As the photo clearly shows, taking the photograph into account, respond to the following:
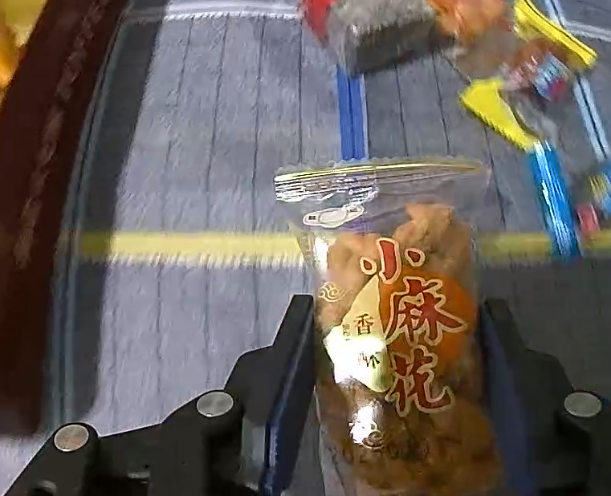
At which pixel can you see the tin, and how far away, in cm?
(24, 175), 14.1 cm

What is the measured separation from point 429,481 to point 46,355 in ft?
0.42

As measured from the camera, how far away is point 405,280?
104 mm

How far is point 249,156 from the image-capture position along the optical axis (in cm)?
17.3

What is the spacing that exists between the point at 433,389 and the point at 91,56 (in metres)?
0.18

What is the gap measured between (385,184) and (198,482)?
84 millimetres

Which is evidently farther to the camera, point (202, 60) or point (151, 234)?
point (202, 60)

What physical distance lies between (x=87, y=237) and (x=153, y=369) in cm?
5.2

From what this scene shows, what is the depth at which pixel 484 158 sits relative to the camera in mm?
171

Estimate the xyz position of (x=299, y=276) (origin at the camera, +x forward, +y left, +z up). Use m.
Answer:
(0.158, 0.002, -0.009)

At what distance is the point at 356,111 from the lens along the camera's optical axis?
0.18 metres

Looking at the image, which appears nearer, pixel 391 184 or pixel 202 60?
pixel 391 184

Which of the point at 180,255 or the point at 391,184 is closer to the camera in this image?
the point at 391,184

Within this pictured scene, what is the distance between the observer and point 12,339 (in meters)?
0.13

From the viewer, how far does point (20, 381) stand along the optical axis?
13.5 cm

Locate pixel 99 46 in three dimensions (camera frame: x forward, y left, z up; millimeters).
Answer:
(185, 91, 81)

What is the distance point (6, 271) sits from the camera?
0.430 ft

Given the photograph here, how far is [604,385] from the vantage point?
14.1 centimetres
